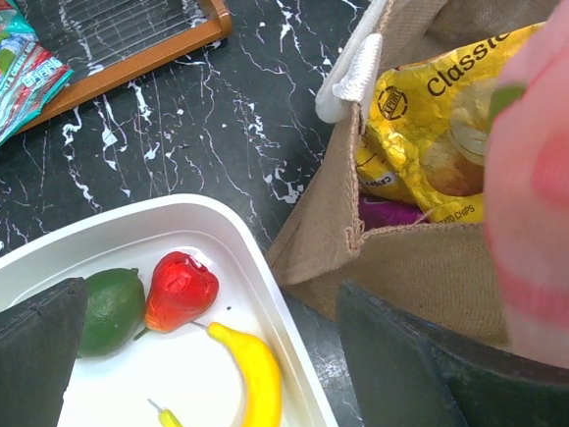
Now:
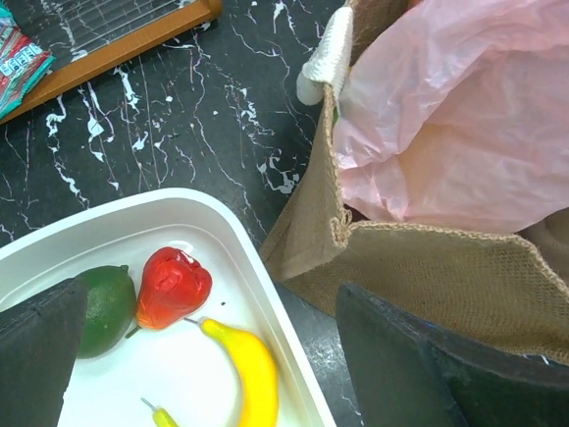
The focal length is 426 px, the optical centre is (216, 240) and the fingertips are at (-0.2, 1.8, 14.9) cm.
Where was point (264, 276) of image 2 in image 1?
[270, 281]
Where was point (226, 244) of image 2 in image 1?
[233, 251]
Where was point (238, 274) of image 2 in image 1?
[245, 279]
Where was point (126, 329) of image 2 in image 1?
[134, 330]
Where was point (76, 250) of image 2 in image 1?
[87, 253]
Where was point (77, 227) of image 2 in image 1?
[89, 230]
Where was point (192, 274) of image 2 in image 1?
[200, 277]
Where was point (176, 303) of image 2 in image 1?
[184, 305]
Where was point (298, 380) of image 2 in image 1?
[302, 383]
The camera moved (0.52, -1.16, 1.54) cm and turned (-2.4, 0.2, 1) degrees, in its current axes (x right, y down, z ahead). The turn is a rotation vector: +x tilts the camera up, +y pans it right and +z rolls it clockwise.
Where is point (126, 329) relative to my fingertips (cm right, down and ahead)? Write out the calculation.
Match in image 1: (134, 330)
Lens distortion: small
Corrected for the turn = (134, 330) rotated by (2.4, -0.2, -1) degrees = (135, 313)
Disparity in y = 313 - 329 = -16 px
Pixels from centre = 313 - 240 = 73 px
Depth = (focal length * move down - pixels from centre * move ahead) / disparity = (426 * (-1.16) - 73 * 1.54) / (-16) = (-494.16 - 112.42) / (-16) = -606.58 / (-16) = 37.9 cm
Right of the camera = (x - centre x) * depth / focal length = (126 - 216) * 37.9 / 426 = -8.0 cm
Down from the camera = (y - centre y) * depth / focal length = (329 - 240) * 37.9 / 426 = 7.9 cm
Offset = (right, down, depth) - fingertips = (-8.0, 7.9, 37.9) - (-0.2, 1.8, 14.9) = (-7.8, 6.1, 23.0) cm
Between the fingers? no
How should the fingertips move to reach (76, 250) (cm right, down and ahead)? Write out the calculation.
Match in image 1: (87, 253)
Lens distortion: small
Corrected for the turn = (87, 253) rotated by (2.4, -0.2, -1) degrees = (86, 237)
Disparity in y = 237 - 250 = -13 px
Pixels from centre = 237 - 240 = -3 px
Depth = (focal length * move down - pixels from centre * move ahead) / disparity = (426 * (-1.16) - (-3) * 1.54) / (-13) = (-494.16 - (-4.62)) / (-13) = -489.54 / (-13) = 37.7 cm
Right of the camera = (x - centre x) * depth / focal length = (76 - 216) * 37.7 / 426 = -12.4 cm
Down from the camera = (y - centre y) * depth / focal length = (250 - 240) * 37.7 / 426 = 0.9 cm
Offset = (right, down, depth) - fingertips = (-12.4, 0.9, 37.7) - (-0.2, 1.8, 14.9) = (-12.2, -0.9, 22.8) cm
Between the fingers? no
